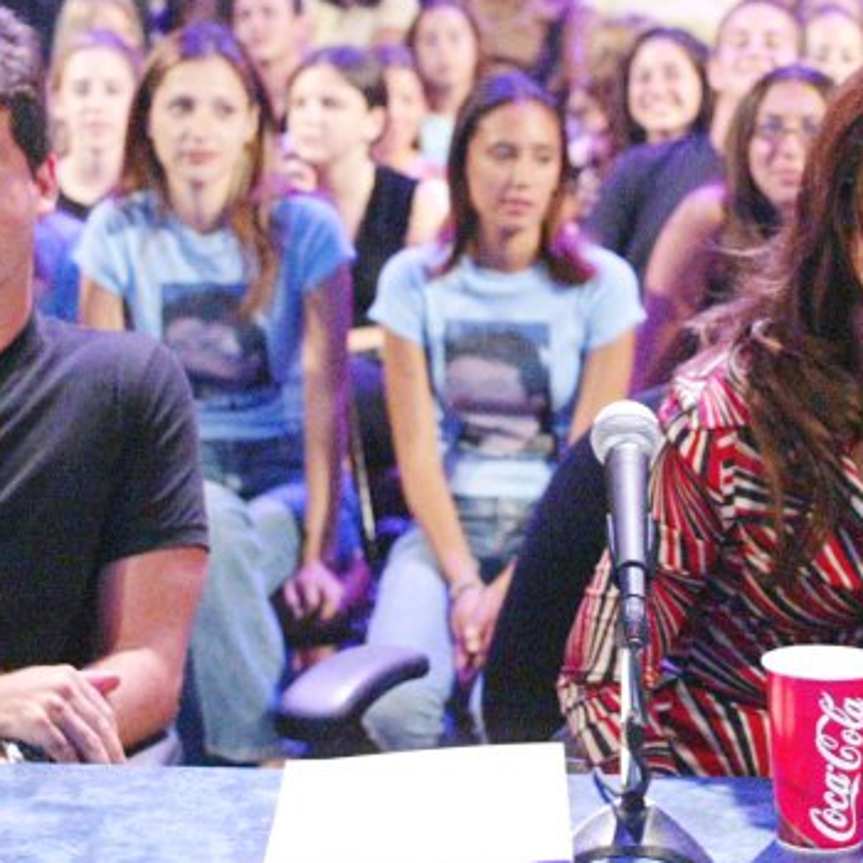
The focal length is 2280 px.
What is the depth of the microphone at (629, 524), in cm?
178.9
